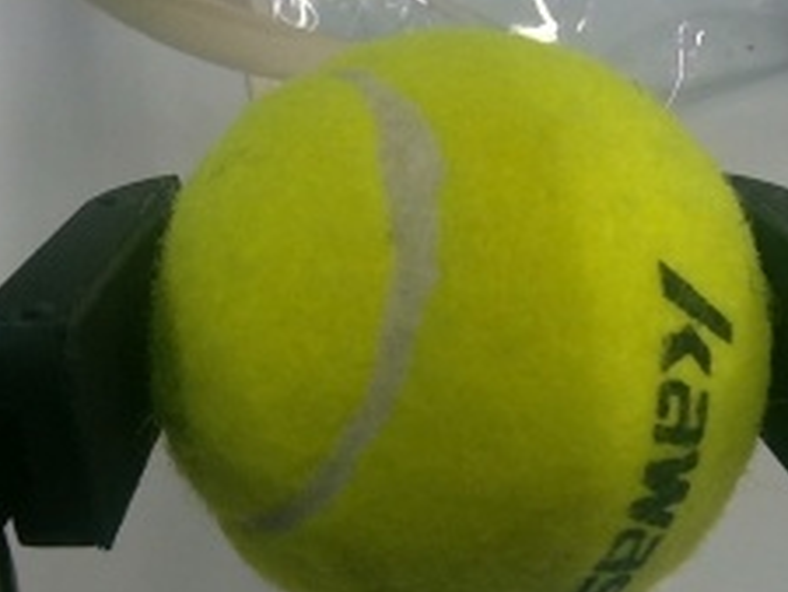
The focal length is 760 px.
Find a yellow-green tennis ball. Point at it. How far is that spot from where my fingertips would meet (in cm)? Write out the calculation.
Where the fingertips would meet: at (447, 285), depth: about 11.2 cm
Yellow-green tennis ball: at (464, 334), depth: about 6.5 cm
Forward = object depth - fingertip depth = 6.5 - 11.2 = -4.7 cm
Right of the fingertips: about -0.2 cm
Down from the fingertips: about 0.1 cm
Distance = sqrt(forward^2 + right^2 + down^2) = sqrt((-4.7)^2 + (-0.2)^2 + 0.1^2) = 4.7 cm
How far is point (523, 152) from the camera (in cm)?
7.0
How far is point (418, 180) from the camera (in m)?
0.069
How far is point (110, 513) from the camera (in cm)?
7.8
